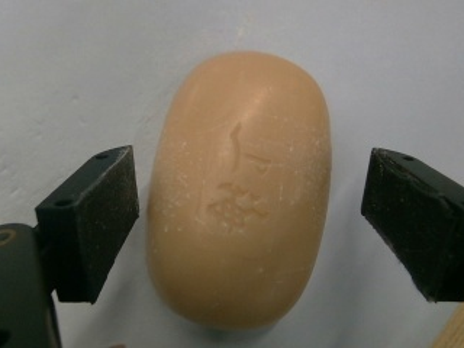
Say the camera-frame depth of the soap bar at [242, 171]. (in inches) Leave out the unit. 3.8
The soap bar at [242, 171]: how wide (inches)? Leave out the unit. 2.1
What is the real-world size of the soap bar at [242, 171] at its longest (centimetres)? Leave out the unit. 9.3
